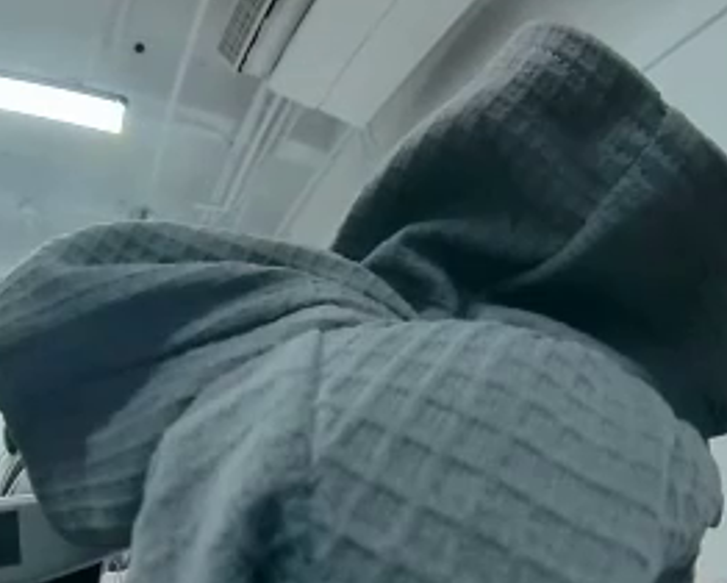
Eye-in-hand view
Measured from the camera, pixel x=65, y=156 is 100 in away.
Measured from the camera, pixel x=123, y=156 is 105 in away.
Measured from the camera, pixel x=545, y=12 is 59 in away.
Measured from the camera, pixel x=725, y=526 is 26 in away.
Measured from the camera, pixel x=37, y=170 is 100 in away.
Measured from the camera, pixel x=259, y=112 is 91 in away.
